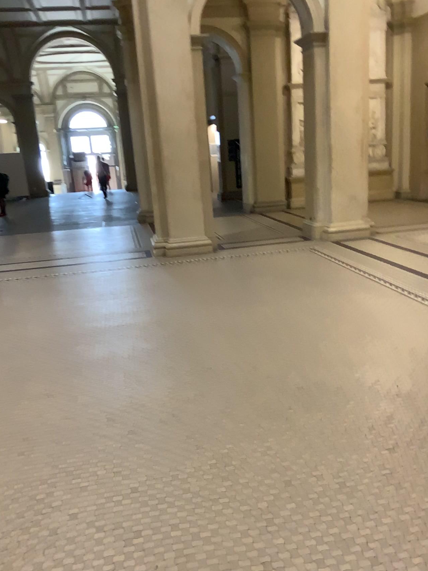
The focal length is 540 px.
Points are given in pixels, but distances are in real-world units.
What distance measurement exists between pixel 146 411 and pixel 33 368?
1265mm

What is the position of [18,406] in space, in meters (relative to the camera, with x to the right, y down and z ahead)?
(-1.28, 0.79, 3.51)

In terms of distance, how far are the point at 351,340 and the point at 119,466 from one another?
228cm

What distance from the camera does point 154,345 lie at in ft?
14.7

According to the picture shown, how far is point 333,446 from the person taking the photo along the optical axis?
110 inches

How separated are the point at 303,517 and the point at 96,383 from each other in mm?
1966

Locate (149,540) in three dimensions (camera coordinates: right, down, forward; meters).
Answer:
(-0.27, 1.05, 2.20)

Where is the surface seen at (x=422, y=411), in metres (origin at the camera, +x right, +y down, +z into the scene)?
(1.21, 0.73, 3.09)

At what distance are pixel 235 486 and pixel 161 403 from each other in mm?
1033

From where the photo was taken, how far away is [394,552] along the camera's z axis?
6.70 feet

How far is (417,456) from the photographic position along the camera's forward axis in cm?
265

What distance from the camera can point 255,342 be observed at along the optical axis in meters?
4.39

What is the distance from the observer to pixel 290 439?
2.90m

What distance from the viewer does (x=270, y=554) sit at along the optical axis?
2.07 m

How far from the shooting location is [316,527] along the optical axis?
2.20m

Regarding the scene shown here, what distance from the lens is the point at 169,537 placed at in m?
2.21

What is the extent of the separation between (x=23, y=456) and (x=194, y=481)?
3.27ft
